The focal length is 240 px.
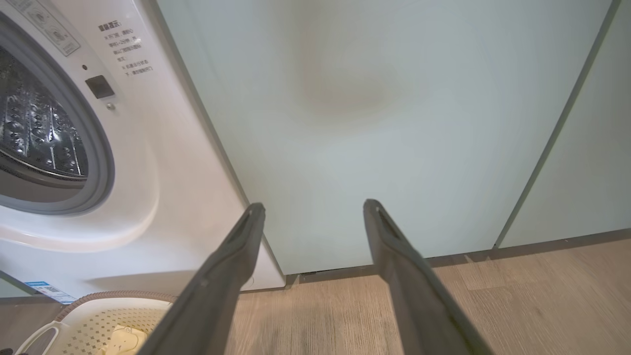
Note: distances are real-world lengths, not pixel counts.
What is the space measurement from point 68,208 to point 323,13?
484 millimetres

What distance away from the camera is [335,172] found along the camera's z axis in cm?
32.3

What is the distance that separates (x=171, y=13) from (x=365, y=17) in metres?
0.169

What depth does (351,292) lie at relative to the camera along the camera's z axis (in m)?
0.524

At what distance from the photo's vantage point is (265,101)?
0.257m

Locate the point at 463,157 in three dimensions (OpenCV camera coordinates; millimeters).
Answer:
(194, -26, 316)

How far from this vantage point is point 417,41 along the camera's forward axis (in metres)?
0.227

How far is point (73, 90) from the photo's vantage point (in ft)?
0.836

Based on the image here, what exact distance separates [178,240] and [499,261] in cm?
65.2

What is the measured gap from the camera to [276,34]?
0.713ft

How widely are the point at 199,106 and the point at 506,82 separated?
0.331 meters

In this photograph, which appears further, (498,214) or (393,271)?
(498,214)

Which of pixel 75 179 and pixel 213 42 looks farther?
pixel 75 179

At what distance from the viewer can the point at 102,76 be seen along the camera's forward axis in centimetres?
24.6

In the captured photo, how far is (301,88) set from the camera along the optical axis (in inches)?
9.83

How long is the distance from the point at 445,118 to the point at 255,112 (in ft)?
0.712

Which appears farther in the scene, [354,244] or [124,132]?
[354,244]

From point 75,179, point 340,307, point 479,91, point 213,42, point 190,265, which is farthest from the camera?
point 340,307

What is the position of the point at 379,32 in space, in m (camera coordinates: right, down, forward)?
(0.059, -0.133, 0.220)

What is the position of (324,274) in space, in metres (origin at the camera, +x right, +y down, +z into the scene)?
(0.021, 0.227, 0.562)

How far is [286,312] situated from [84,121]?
1.554ft

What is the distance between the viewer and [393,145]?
0.982 ft

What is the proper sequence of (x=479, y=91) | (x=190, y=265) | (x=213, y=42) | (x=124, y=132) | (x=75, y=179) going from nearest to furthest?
(x=213, y=42) → (x=479, y=91) → (x=124, y=132) → (x=75, y=179) → (x=190, y=265)
